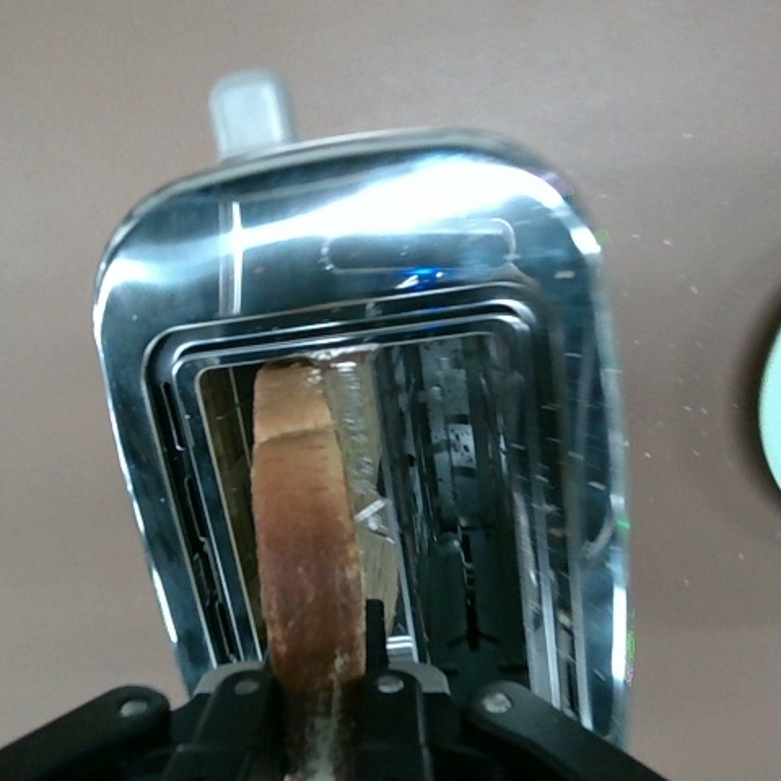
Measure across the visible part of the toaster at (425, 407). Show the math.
Actual span: about 15.0 cm
Edges: (110, 417), (619, 402)
Apparent span = sqrt((619 - 110)^2 + (417 - 402)^2) = 509 px
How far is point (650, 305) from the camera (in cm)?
34.2
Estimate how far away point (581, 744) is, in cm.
9.8
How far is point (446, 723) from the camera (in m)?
0.11
